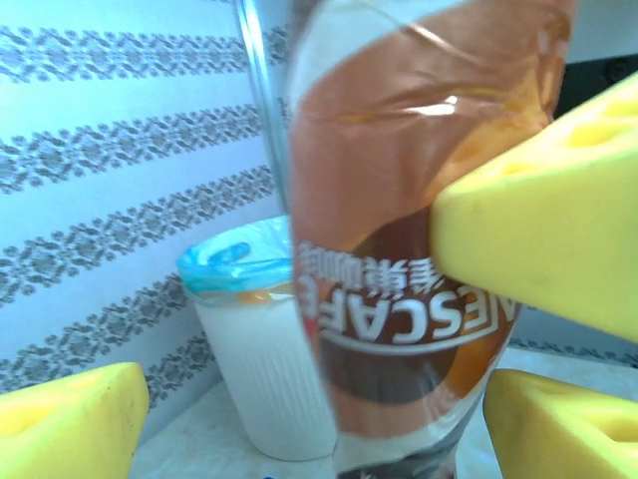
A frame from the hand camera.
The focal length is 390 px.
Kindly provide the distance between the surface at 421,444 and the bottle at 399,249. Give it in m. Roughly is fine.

about 0.05 meters

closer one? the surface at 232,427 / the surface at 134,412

the surface at 134,412

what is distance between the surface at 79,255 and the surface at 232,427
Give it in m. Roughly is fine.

about 0.36 meters

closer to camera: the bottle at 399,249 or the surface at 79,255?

the bottle at 399,249

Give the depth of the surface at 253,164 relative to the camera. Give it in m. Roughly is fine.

about 0.87 meters

